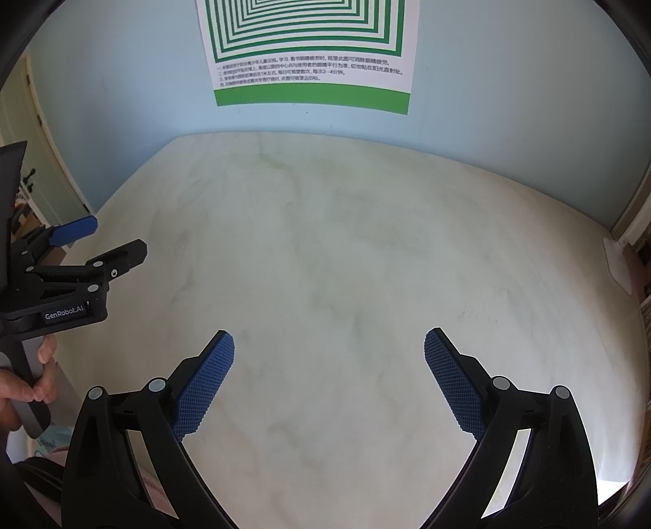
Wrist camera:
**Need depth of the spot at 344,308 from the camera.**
26.0 centimeters.

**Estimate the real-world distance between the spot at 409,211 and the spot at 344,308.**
18.0 centimeters.

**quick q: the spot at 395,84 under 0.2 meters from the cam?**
No.

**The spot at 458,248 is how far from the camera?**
30.2 centimeters.

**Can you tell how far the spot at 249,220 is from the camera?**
34.1 centimeters.

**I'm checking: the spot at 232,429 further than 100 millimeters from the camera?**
Yes.

